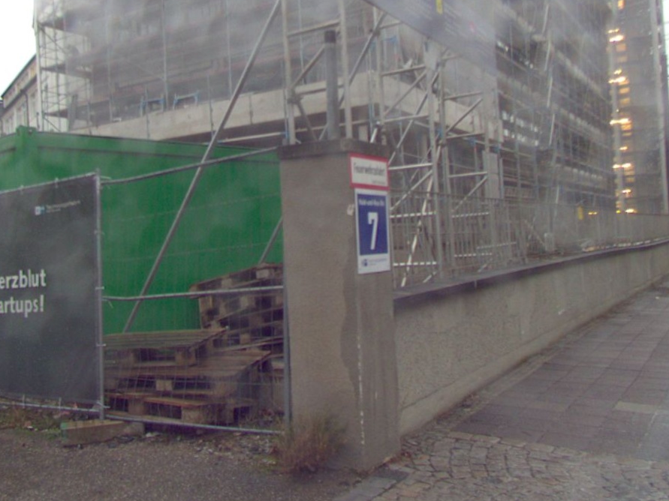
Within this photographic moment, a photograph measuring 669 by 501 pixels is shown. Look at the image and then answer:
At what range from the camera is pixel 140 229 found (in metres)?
8.83

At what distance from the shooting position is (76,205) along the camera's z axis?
5761 mm

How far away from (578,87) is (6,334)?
57.5 metres

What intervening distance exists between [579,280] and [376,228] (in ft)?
22.5

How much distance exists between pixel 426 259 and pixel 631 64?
72383 millimetres

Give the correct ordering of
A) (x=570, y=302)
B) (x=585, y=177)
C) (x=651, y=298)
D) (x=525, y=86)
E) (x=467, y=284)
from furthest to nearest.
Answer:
(x=585, y=177), (x=525, y=86), (x=651, y=298), (x=570, y=302), (x=467, y=284)

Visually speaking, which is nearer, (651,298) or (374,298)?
(374,298)

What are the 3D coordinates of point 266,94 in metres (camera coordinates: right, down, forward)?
(-2.48, -5.45, 26.69)

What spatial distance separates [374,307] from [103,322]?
2252 millimetres

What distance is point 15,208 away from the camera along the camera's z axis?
614cm

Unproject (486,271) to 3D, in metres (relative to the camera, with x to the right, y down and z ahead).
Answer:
(1.43, 0.18, 7.43)

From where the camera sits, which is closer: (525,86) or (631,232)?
(631,232)

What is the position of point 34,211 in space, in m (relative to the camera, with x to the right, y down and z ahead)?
(-2.48, -0.31, 5.93)

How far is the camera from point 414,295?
5296mm

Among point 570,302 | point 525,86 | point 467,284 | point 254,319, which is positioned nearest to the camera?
point 467,284

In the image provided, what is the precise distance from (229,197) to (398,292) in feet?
18.7

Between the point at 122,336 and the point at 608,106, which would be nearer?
the point at 122,336

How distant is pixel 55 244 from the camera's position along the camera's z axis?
5838 millimetres

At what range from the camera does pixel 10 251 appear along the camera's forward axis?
6.16 metres

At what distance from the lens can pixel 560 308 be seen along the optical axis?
379 inches

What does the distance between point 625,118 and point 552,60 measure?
25.6 m

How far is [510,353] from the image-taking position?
7517 millimetres

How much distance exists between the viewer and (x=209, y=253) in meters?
9.68
